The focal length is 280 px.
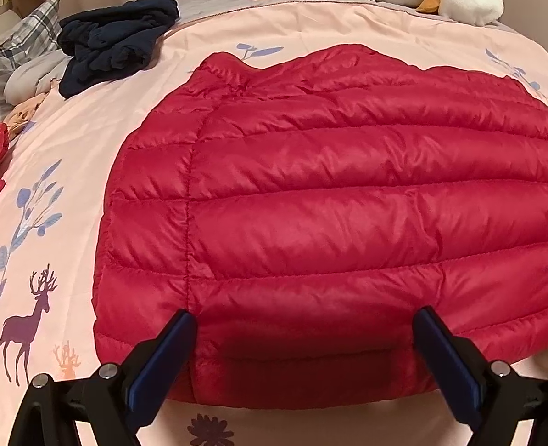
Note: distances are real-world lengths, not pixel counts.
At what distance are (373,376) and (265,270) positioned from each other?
64 mm

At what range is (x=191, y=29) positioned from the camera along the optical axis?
0.493 meters

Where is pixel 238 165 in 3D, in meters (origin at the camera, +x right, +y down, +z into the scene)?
(-0.016, -0.026, 0.128)

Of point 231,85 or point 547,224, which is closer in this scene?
point 547,224

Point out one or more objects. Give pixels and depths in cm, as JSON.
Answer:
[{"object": "jacket", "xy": [355, 210], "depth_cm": 10.9}]

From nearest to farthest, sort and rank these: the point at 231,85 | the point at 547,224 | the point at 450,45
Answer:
the point at 547,224, the point at 231,85, the point at 450,45

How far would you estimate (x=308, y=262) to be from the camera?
0.109 metres

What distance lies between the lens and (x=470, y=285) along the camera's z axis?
9.3 centimetres

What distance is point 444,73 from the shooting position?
0.652 ft

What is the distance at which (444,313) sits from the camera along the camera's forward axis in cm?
9.5

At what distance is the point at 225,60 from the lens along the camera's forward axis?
0.228 metres

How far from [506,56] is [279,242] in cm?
79.7

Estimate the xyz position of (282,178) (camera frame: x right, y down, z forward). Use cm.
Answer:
(0.3, -1.9, 12.1)

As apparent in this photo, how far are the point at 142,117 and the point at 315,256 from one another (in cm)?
34.4

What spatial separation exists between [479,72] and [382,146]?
0.785ft

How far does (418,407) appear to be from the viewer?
0.359 ft

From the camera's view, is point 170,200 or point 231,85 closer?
point 170,200

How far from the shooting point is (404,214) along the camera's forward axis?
10.5 cm
